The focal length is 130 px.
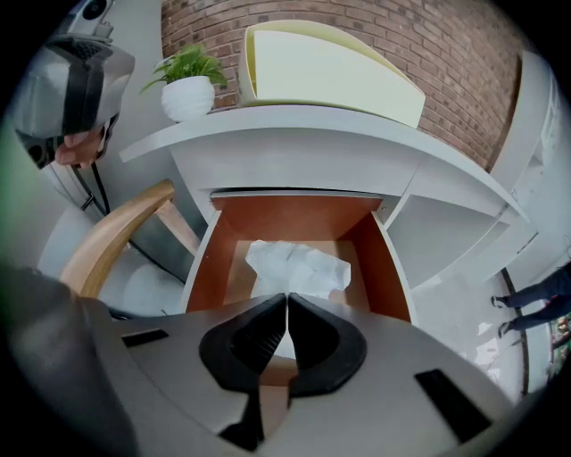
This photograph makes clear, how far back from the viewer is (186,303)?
132mm

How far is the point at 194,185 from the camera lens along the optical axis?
0.546 ft

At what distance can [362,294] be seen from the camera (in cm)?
23.1

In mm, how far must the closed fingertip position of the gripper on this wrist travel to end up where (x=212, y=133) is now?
126

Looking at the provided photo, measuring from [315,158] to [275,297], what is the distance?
0.14 meters

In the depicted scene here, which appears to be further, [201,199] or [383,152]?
[201,199]

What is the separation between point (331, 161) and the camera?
5.30 inches

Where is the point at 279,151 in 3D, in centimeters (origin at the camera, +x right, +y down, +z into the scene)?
(-0.8, -7.9, 13.0)

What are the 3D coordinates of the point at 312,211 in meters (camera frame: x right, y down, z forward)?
(0.044, -0.027, 0.233)

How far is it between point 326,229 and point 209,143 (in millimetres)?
245

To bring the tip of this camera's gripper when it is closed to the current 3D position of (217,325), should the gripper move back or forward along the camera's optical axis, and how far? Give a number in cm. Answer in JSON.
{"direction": "back", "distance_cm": 5.2}

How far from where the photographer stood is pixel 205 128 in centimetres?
6.9

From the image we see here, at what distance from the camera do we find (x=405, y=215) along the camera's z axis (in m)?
0.62

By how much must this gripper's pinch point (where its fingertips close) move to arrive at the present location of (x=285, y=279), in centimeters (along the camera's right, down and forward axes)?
(0.5, -0.6, 1.1)

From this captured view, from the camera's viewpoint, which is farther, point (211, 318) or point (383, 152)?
point (383, 152)

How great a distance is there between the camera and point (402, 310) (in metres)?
0.13

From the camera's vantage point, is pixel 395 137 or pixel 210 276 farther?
pixel 210 276

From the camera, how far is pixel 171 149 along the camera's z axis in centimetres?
12.1

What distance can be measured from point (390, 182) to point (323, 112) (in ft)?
0.45

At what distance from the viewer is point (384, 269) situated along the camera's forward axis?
18.6cm

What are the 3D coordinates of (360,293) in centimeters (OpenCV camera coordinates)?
(14.5, 13.0, 23.2)

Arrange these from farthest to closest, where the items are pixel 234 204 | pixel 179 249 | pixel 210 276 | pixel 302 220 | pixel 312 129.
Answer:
pixel 179 249, pixel 302 220, pixel 234 204, pixel 210 276, pixel 312 129

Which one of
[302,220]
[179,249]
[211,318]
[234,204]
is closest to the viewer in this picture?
[211,318]

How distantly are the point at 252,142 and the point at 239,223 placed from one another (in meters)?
0.17

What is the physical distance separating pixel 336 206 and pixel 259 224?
148 mm

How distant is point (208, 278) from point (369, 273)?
28.2cm

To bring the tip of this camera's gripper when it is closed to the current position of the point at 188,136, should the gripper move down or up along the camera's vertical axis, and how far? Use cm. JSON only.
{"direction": "up", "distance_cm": 11.6}
